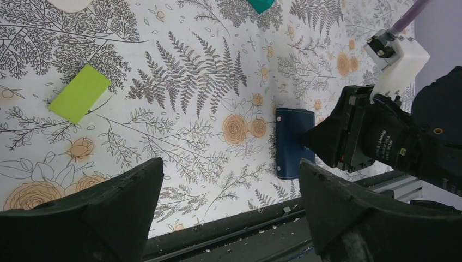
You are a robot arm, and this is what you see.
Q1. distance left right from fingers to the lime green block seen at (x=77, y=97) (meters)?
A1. left by 0.132

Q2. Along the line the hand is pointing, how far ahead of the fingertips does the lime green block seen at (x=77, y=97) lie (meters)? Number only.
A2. 0.071

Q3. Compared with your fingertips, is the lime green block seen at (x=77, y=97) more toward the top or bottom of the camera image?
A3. top

